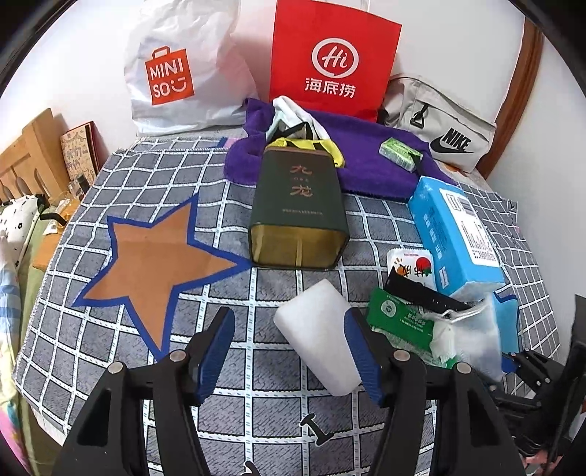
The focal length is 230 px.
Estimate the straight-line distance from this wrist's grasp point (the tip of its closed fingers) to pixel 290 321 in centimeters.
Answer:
2.5

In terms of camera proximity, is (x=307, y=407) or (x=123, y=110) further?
(x=123, y=110)

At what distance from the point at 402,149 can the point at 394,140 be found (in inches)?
1.37

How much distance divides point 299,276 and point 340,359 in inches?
3.61

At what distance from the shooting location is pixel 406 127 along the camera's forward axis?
38.3cm

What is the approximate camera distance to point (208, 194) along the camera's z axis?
261 millimetres

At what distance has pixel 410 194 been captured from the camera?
277mm

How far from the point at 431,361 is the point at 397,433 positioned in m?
0.180

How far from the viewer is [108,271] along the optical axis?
0.600 feet

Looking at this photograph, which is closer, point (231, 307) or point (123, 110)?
point (231, 307)

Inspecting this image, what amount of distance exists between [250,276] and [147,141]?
0.338 m

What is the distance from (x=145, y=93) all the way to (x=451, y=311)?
543 mm

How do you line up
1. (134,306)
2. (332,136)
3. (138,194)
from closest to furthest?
(134,306) < (138,194) < (332,136)

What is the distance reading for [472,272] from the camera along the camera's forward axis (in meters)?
0.170

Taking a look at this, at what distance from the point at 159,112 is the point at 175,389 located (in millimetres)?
424

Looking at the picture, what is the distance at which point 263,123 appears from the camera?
34.1 centimetres

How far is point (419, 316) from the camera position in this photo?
0.195 meters

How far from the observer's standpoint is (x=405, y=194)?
27.8 centimetres

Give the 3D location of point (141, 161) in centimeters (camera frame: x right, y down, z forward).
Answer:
(-23.9, -15.1, 28.3)

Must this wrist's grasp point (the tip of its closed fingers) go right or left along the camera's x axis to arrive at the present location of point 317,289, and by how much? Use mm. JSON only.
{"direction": "right", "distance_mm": 22}

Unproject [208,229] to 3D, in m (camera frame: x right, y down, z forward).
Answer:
(-0.086, -0.027, 0.230)

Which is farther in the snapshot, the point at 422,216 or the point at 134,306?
the point at 422,216

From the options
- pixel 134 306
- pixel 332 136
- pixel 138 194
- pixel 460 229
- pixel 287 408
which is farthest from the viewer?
pixel 332 136

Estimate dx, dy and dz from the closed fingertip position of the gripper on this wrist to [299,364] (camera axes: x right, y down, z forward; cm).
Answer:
(0.8, 5.2, 3.4)

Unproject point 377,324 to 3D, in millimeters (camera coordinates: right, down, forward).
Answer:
(80, 64, 187)

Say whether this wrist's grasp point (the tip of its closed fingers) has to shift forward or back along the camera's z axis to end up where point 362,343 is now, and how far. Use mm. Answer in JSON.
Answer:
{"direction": "back", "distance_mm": 45}

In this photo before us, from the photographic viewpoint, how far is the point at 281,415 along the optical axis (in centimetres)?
14.0
